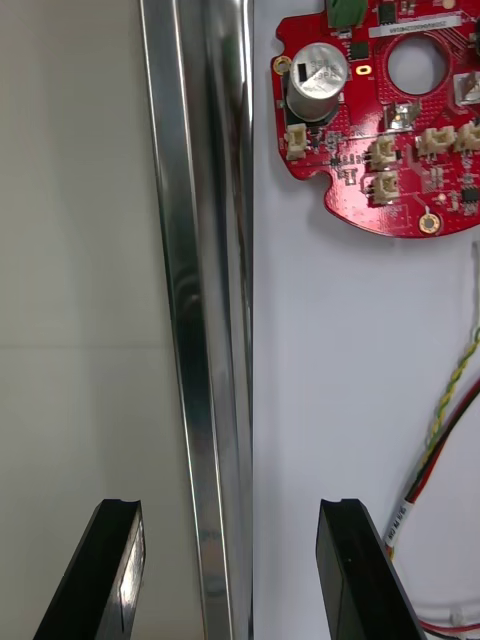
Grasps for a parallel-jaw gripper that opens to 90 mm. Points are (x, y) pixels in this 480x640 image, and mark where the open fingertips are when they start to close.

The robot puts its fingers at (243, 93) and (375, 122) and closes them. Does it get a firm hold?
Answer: Yes

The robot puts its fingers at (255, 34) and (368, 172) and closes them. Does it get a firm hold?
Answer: Yes

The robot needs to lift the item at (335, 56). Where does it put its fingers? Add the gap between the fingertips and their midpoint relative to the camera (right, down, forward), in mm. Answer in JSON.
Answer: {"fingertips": [[241, 93], [382, 109]], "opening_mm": 44, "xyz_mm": [25, -67, 120]}

